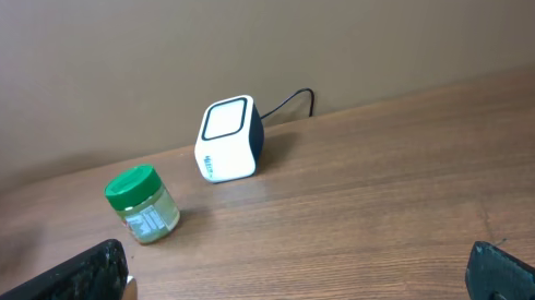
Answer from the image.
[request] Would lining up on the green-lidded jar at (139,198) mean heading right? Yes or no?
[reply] no
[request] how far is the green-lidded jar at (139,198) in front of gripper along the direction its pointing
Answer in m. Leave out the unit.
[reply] 0.280
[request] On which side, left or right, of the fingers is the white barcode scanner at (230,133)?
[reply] left
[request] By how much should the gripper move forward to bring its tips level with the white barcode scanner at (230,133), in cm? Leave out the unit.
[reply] 40.0
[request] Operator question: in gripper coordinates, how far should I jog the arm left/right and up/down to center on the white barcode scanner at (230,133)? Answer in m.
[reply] left 0.100, down 0.154
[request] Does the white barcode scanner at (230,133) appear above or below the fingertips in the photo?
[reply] above
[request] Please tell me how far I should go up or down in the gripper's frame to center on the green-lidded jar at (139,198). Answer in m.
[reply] down 0.184
